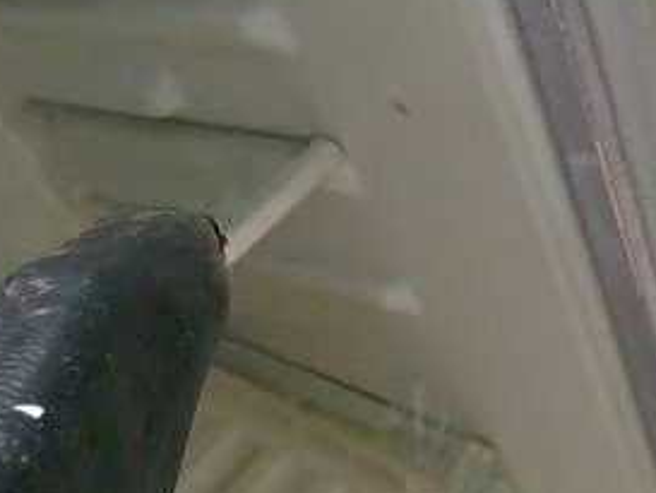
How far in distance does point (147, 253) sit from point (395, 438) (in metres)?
0.397

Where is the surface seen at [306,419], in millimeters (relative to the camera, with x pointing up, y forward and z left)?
(-85, 495, 9)

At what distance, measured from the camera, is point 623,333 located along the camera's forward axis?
32.4cm

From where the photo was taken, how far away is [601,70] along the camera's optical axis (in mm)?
241

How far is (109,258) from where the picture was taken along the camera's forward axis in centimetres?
8.4

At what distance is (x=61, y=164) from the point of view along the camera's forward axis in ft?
1.758

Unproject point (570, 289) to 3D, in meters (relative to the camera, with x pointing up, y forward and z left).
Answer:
(-0.015, 0.326, -0.084)

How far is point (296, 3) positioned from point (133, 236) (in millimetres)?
235

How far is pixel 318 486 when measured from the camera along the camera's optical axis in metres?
0.461

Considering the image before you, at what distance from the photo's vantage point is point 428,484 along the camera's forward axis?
44.9 cm

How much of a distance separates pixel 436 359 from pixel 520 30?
20.1cm

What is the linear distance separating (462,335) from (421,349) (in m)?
0.035

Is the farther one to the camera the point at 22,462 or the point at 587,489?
the point at 587,489

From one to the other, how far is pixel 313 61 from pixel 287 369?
240 millimetres

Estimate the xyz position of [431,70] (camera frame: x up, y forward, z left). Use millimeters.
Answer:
(54, 292, -32)

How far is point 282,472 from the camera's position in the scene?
476 mm

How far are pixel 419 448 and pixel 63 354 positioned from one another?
0.408m

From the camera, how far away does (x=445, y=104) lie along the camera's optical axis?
29.9 centimetres

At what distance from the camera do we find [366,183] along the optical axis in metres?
0.360
